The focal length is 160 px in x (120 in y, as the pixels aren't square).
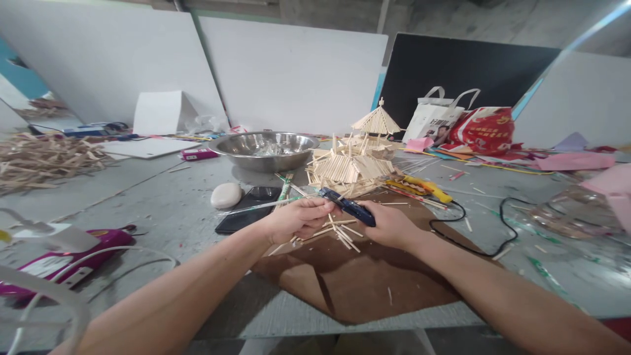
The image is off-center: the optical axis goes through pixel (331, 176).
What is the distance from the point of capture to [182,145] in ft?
2.135

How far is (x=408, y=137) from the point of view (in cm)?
89.9

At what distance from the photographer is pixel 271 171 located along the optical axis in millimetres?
495

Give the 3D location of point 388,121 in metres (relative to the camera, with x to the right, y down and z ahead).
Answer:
(0.188, -0.242, 0.519)

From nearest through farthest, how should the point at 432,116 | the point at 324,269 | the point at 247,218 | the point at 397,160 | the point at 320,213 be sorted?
the point at 320,213 < the point at 324,269 < the point at 247,218 < the point at 397,160 < the point at 432,116

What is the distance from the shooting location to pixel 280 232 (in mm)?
203

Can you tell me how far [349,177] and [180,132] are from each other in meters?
0.927

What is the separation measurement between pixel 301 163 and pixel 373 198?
10.49 inches

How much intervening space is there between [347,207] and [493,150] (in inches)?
37.03

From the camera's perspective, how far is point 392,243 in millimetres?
219

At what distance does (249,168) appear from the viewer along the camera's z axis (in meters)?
0.486

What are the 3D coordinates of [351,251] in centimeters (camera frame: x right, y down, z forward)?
(3.3, 17.1, 26.6)

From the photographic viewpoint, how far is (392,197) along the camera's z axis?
424mm

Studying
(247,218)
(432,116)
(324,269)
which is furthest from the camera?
(432,116)

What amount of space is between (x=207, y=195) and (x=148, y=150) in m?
0.449

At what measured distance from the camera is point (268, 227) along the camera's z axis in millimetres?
197

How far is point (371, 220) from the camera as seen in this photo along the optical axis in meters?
0.235

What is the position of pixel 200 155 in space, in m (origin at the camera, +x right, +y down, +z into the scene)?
(-0.467, -0.097, 0.554)

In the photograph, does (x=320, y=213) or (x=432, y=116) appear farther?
(x=432, y=116)

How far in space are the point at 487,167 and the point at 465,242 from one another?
1.950 feet

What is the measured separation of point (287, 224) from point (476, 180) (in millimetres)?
678

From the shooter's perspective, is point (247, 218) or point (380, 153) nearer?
point (247, 218)

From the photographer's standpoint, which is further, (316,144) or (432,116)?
(432,116)
